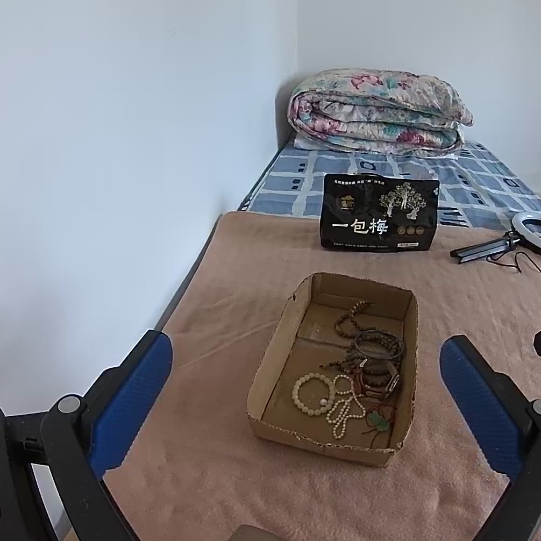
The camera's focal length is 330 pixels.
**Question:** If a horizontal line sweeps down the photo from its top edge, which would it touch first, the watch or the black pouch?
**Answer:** the black pouch

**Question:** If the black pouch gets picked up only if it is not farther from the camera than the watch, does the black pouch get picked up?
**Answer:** no

